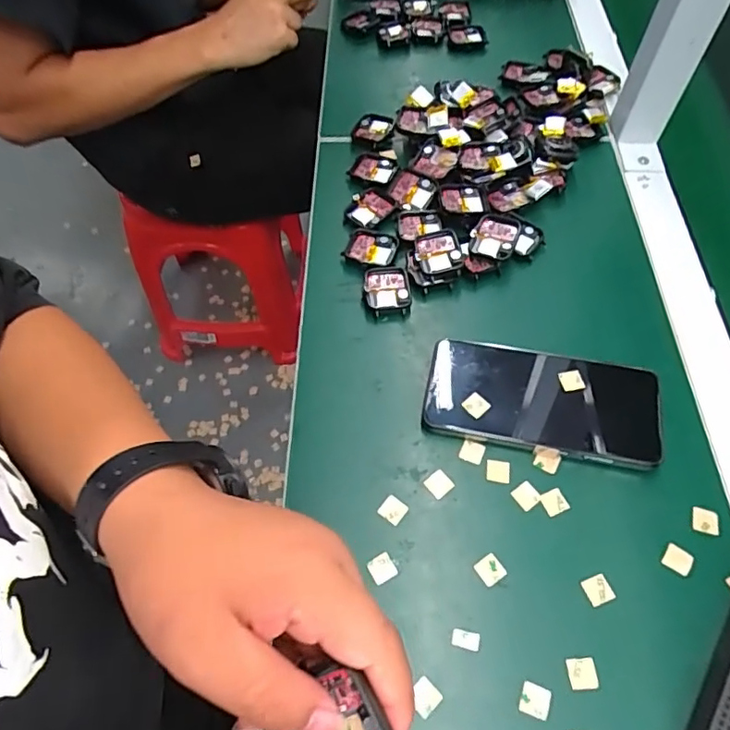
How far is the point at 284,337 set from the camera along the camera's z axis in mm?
1189

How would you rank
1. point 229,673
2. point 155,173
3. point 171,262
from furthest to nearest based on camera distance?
point 171,262 → point 155,173 → point 229,673

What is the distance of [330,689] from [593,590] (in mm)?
200

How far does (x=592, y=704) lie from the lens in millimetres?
312

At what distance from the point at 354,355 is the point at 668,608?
270 millimetres

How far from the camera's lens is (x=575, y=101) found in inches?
22.44

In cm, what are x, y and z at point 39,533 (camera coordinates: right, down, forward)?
(-15.2, 7.8, 25.6)

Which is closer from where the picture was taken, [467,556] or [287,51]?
[467,556]

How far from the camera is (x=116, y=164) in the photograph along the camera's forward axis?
31.75 inches

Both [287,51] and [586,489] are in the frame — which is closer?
[586,489]

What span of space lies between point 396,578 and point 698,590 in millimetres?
186

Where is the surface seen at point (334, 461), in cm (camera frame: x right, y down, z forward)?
(-2.2, 7.0, 39.7)

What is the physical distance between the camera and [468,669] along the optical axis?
322mm

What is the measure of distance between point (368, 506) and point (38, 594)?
19.6 cm

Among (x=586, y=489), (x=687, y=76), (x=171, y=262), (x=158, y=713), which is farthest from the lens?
(x=171, y=262)

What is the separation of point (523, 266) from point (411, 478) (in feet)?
0.712

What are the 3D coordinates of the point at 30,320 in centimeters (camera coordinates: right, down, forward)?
(-20.9, -2.8, 34.4)

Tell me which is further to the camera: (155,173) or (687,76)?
(155,173)

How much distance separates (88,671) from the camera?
270 millimetres

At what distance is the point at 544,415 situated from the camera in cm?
39.2

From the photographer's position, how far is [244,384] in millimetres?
1247

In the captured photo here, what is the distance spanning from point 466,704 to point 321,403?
0.216 metres

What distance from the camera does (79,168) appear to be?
2243 millimetres
